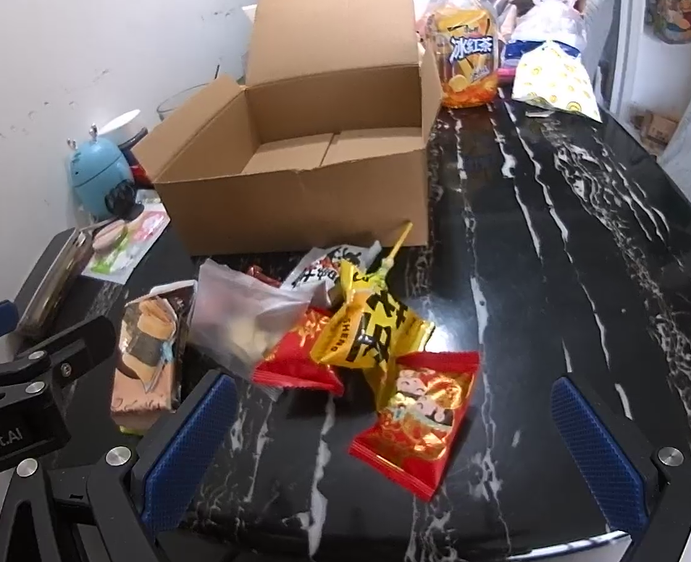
Q: What's the spatial distance between the surface at <501, 65> and the surface at <508, 451> in m? Round it. Return JSON.
A: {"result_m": 0.62}
Q: In terms of depth, which comes first from the camera: the surface at <170, 278> or the surface at <614, 328>? Return JSON.
A: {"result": "surface at <614, 328>"}
Q: Please compare the surface at <314, 322> and the surface at <209, 110> and say which is nearer to the camera. Return JSON.
A: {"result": "surface at <314, 322>"}
Q: What is the Euclidean distance between the surface at <314, 322> and the surface at <170, 278> in m? Round it. Return JSON.
A: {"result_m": 0.19}
